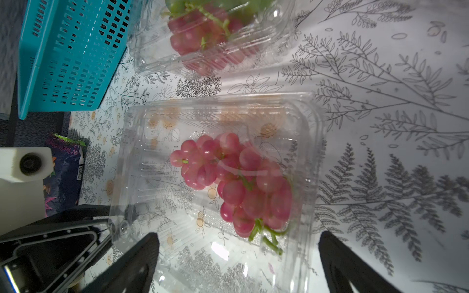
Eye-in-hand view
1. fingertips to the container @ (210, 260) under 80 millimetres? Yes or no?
no
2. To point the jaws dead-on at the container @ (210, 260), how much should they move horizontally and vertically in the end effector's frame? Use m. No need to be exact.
0.03 metres to the left; 0.10 metres down
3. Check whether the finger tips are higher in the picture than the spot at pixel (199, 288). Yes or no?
yes
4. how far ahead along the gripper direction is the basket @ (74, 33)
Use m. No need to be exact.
roughly 0.25 metres
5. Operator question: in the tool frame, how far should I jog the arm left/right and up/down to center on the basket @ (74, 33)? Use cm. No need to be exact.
26 centimetres to the left; 12 centimetres up
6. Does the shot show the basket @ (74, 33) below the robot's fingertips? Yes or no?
no
